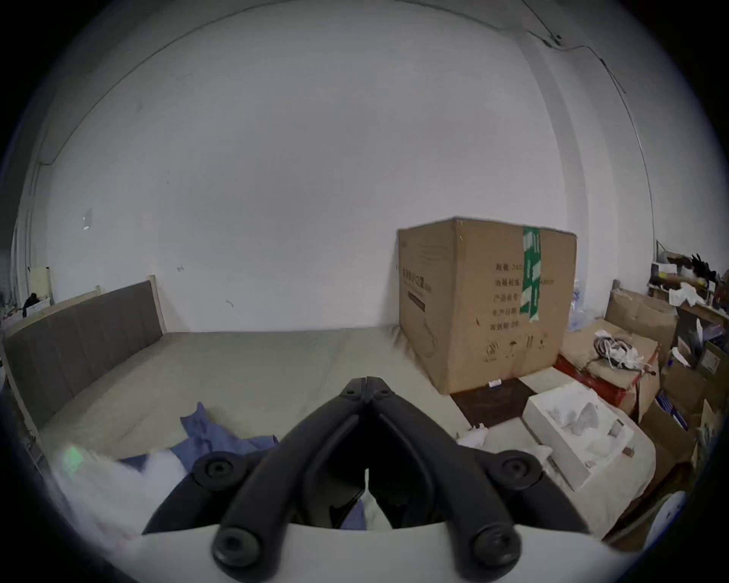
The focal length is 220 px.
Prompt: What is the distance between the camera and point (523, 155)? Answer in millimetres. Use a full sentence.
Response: Point (523, 155) is at a depth of 975 mm.

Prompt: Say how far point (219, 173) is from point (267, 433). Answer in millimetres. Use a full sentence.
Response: Point (219, 173) and point (267, 433) sit about 1223 mm from each other.

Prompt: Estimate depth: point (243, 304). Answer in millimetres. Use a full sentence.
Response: The estimated depth of point (243, 304) from the camera is 1053 mm.

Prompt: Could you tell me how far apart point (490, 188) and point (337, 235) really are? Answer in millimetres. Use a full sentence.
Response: As the crow flies, point (490, 188) to point (337, 235) is 921 mm.

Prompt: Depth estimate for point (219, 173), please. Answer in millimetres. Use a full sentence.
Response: The z-distance from the camera to point (219, 173) is 881 mm.

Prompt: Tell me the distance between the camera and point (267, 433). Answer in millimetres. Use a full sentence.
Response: The distance between the camera and point (267, 433) comes out to 422 mm.

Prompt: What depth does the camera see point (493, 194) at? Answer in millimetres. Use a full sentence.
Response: Point (493, 194) lies at roughly 1031 mm from the camera.

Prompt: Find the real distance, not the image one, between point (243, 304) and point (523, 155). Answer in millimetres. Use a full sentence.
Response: Point (243, 304) and point (523, 155) sit about 1955 mm from each other.

